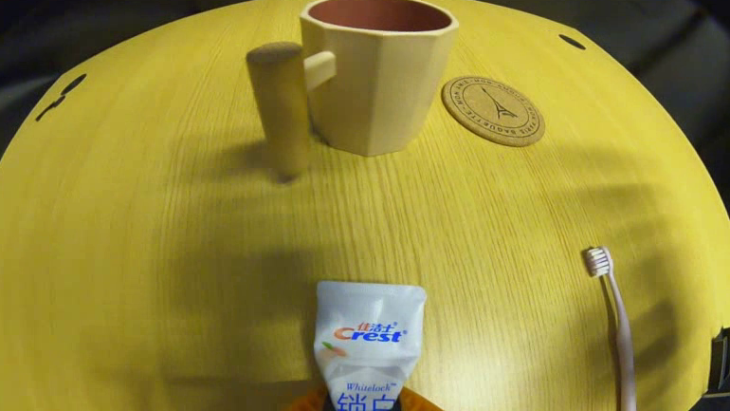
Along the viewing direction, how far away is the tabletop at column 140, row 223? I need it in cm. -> About 16.6 centimeters.
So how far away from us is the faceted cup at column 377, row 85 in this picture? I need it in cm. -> About 14.0 centimeters.
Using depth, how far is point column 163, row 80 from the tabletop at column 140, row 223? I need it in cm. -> About 18.6 centimeters.
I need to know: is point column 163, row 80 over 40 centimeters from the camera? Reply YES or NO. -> NO.
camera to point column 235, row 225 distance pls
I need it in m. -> About 0.169 meters.
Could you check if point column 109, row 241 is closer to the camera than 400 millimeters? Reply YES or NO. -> YES.
